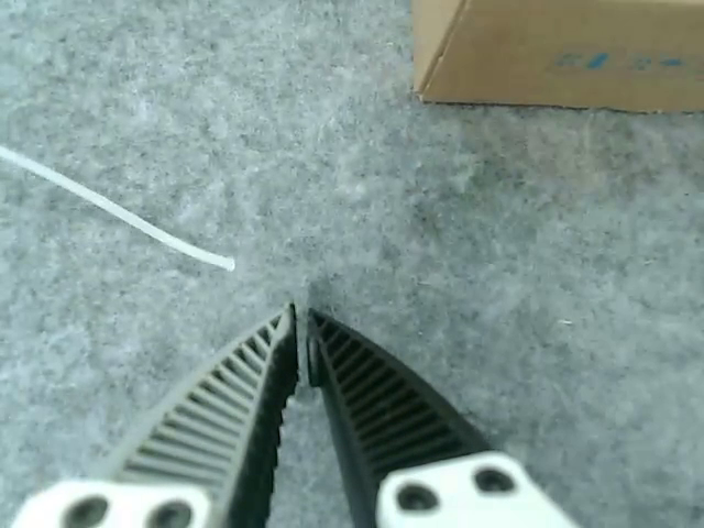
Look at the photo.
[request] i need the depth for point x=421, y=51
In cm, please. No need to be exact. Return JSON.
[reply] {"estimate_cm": 16}
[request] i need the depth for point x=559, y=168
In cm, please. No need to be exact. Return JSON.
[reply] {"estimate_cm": 17}
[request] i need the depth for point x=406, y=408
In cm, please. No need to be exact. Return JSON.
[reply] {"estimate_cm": 10}
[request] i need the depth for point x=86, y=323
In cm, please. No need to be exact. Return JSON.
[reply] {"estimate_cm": 15}
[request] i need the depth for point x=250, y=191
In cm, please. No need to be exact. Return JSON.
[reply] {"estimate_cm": 16}
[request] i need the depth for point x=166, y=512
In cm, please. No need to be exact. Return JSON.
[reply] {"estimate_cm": 7}
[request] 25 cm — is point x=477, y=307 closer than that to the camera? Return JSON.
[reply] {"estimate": true}
